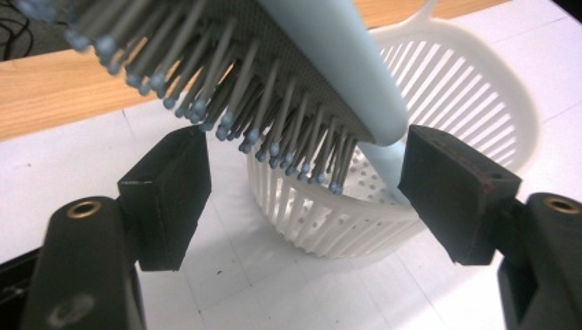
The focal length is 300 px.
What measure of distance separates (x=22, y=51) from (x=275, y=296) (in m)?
1.356

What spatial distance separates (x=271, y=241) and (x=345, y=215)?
84 millimetres

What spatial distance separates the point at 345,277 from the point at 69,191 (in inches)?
6.93

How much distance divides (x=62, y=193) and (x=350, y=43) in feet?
0.645

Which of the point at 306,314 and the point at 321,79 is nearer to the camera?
the point at 321,79

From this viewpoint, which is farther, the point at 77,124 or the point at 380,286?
the point at 77,124

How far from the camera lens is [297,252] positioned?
0.602 feet

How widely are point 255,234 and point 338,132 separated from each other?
0.117 m

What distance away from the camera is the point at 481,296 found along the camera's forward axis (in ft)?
0.615

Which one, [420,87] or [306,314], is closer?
[306,314]

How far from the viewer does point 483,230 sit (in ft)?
0.238

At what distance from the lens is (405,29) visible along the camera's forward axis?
0.162 meters

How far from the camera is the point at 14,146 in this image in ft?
0.621

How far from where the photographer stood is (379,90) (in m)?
0.071

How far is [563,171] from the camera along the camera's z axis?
253 millimetres

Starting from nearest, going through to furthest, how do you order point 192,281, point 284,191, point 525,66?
point 284,191 < point 192,281 < point 525,66

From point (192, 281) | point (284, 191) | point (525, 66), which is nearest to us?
point (284, 191)

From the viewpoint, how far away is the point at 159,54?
6.1 centimetres

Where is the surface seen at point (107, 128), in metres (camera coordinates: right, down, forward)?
(-0.127, -0.025, 0.206)

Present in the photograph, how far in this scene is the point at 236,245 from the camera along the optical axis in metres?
0.180

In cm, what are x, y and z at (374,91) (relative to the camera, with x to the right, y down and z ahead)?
(2.0, -1.7, 7.1)

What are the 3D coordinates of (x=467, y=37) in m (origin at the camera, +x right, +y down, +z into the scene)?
(0.097, -0.069, 0.161)

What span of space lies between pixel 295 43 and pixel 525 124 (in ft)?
0.445
